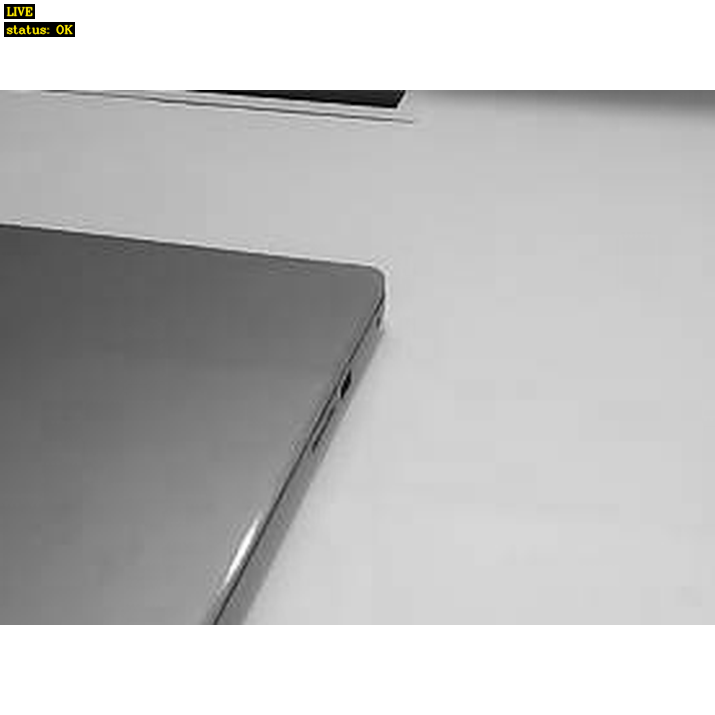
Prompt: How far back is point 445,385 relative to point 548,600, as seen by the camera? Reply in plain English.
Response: Point 445,385 is 3.9 inches farther back.

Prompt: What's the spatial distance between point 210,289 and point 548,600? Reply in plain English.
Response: 7.1 inches

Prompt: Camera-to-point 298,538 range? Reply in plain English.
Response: Close to 13.3 inches.

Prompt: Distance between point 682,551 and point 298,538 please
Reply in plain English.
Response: Close to 4.4 inches.

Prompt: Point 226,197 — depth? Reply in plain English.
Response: Around 21.8 inches.

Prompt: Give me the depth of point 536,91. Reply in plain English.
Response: Point 536,91 sits about 27.1 inches away.

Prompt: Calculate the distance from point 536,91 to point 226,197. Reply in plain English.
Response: Just about 8.9 inches.

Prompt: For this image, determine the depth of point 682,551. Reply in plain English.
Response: The camera is 12.9 inches from point 682,551.

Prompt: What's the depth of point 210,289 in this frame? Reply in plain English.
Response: 16.9 inches from the camera.

